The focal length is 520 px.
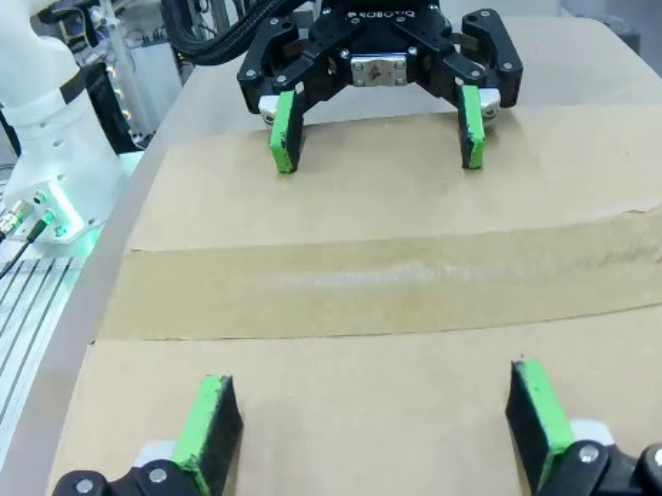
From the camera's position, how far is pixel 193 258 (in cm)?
22.3

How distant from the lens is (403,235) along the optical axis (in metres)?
0.218

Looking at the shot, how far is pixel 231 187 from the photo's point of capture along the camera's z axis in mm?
256

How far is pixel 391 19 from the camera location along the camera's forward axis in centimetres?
27.4

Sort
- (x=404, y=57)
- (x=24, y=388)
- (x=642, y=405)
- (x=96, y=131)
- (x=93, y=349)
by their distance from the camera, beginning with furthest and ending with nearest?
(x=96, y=131) > (x=24, y=388) > (x=404, y=57) > (x=93, y=349) > (x=642, y=405)

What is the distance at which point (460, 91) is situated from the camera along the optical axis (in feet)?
0.818

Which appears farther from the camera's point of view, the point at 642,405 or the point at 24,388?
the point at 24,388

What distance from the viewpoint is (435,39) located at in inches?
10.32

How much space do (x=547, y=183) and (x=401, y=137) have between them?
3.22 inches

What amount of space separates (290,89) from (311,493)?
0.201 m

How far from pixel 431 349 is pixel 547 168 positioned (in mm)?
130

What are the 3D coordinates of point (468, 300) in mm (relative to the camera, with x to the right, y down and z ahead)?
(50, 19, 182)

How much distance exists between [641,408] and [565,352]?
0.101ft

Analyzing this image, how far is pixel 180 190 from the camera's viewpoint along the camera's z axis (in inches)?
10.22

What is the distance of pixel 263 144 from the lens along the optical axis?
0.282m

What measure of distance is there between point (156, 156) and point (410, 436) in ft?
1.435

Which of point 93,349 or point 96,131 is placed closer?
point 93,349

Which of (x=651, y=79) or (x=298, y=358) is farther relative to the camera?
(x=651, y=79)

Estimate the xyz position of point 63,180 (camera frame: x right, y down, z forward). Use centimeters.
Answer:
(-33.3, -8.2, 58.1)

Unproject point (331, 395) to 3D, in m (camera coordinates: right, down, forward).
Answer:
(0.000, 0.044, 0.150)

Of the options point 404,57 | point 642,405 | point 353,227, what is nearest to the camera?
point 642,405

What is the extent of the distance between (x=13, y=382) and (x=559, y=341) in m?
0.539

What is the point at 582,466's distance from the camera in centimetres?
9.0
